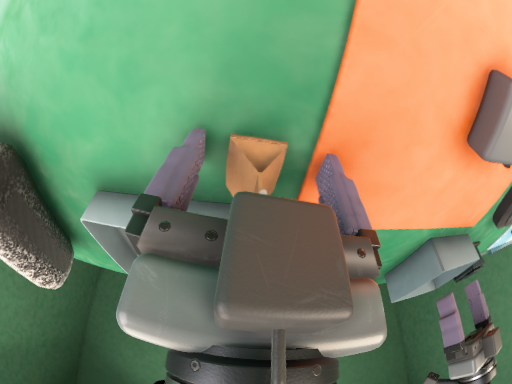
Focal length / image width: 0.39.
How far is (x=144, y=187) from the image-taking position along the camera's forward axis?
18.6cm

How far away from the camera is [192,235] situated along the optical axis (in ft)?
0.221

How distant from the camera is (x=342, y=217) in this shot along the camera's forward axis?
106mm

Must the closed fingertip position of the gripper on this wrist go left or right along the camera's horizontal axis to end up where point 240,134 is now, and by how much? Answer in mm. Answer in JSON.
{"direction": "left", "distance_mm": 18}

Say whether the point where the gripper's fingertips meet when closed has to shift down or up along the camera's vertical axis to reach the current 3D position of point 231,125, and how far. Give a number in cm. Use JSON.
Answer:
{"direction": "up", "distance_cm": 1.9}

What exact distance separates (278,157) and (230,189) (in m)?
0.052

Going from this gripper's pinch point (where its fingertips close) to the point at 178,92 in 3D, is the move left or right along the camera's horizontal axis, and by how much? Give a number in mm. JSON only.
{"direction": "left", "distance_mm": 60}

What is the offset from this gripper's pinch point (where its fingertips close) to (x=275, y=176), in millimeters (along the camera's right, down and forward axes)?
(9, 17, 3)

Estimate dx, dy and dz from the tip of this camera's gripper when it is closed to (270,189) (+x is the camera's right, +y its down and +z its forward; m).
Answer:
(0.005, 0.027, 0.010)

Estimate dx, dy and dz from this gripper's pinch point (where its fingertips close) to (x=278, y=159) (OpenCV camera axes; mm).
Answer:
(9, 6, -15)

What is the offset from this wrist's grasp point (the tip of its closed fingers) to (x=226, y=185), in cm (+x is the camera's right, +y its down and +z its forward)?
(-3.2, 2.4, 1.8)

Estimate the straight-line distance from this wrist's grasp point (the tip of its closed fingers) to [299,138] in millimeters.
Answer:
30

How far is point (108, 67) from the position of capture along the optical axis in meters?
0.099

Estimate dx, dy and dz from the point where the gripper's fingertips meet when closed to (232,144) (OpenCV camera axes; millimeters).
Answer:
(-24, -5, -14)

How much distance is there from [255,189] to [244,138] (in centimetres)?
4.2

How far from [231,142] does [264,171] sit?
38 millimetres

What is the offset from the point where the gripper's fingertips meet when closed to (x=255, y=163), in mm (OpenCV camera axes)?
(-7, 10, -18)

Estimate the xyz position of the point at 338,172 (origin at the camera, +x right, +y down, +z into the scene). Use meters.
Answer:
(0.057, -0.014, 0.132)

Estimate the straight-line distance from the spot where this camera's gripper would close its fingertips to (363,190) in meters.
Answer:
0.106

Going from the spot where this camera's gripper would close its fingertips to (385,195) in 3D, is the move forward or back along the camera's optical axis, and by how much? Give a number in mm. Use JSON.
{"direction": "forward", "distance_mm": 29}
